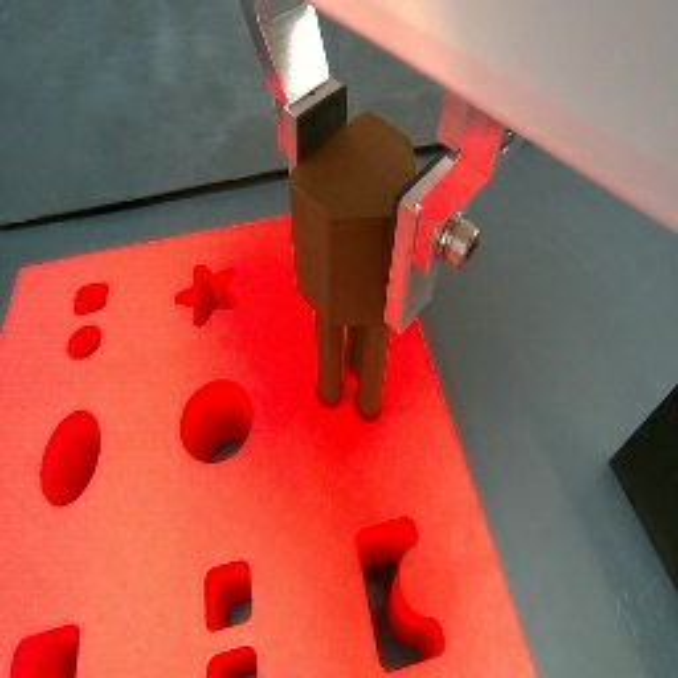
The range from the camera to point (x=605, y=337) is 289 millimetres.
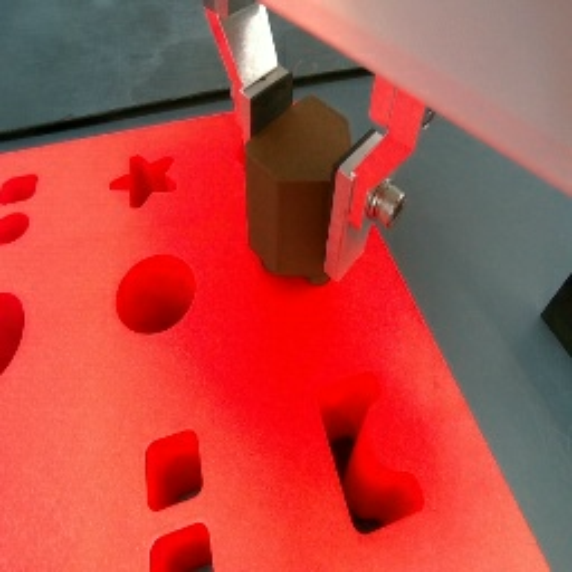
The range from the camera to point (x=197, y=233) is 178 millimetres.
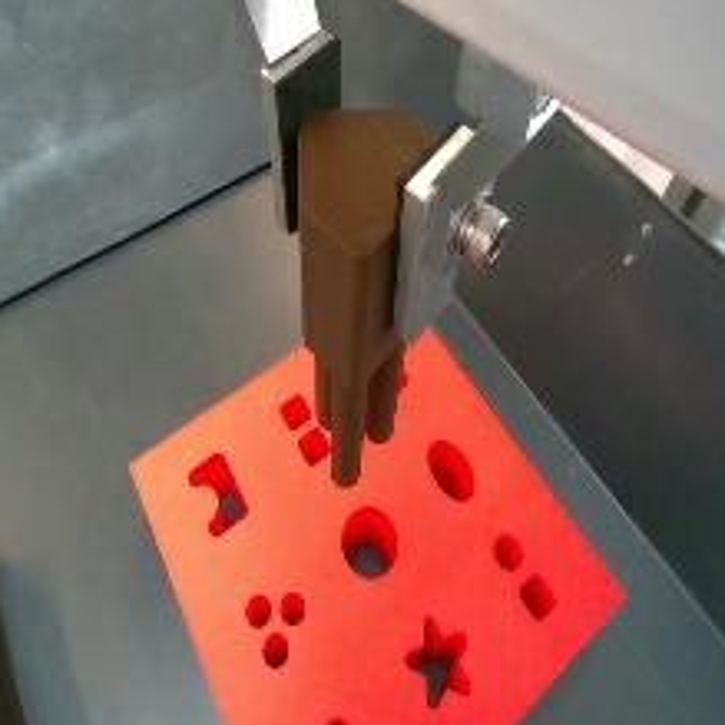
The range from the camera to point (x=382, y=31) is 447 millimetres.
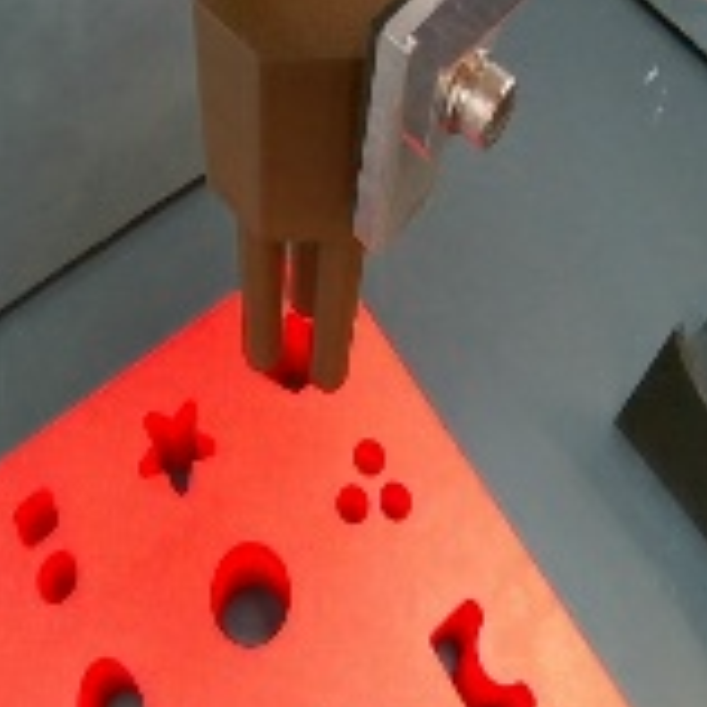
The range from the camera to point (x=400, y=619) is 320 millimetres.
